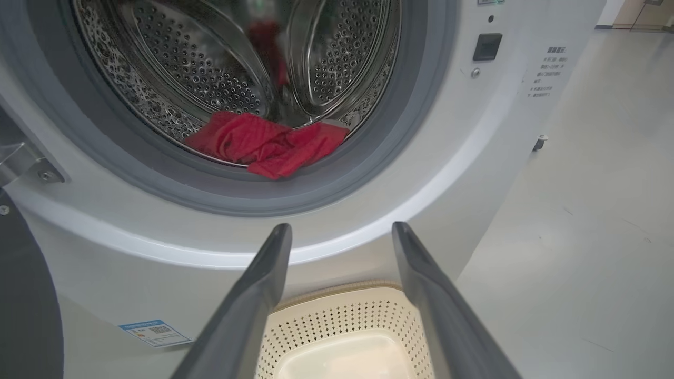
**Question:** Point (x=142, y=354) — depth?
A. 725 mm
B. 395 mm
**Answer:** B.

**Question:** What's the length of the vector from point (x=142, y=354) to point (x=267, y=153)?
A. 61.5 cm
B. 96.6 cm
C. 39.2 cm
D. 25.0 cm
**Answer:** C.

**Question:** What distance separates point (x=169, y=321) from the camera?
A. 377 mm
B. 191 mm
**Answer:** A.

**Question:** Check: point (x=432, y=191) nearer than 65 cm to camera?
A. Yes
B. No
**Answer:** A.

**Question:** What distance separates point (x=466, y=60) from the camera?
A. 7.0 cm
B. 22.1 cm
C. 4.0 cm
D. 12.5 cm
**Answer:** B.

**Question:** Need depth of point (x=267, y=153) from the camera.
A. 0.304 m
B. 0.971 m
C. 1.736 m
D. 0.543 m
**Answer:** A.

